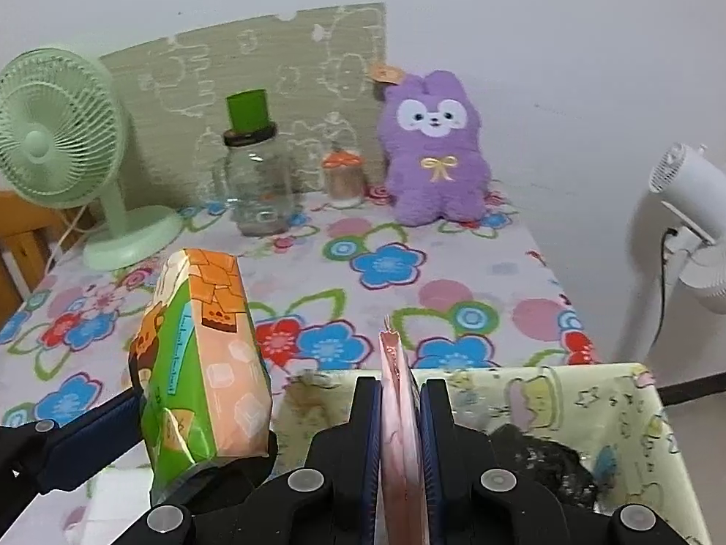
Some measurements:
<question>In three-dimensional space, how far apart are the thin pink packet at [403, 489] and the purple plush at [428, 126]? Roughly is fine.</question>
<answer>Straight line: 20 inches.</answer>
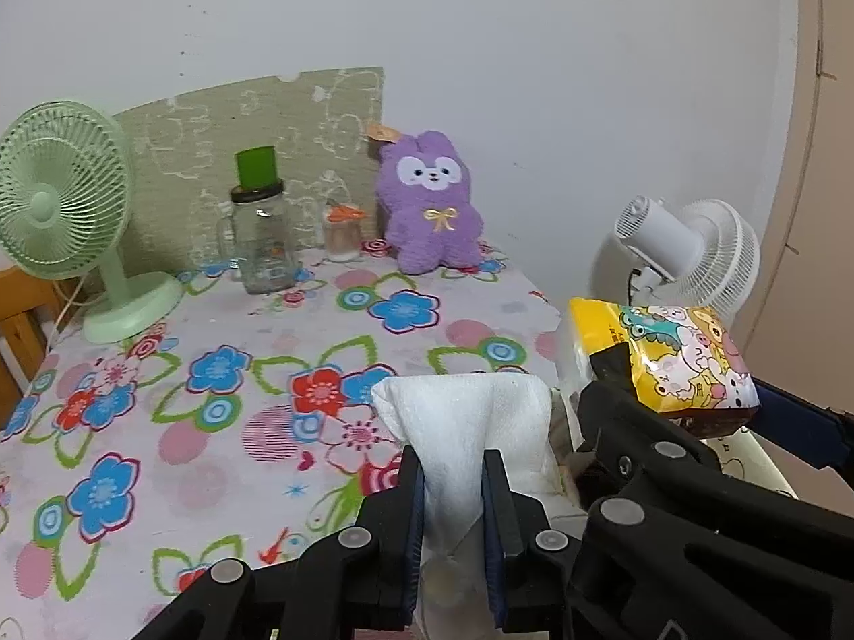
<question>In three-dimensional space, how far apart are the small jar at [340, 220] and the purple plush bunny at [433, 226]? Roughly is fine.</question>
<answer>Straight line: 5 inches.</answer>
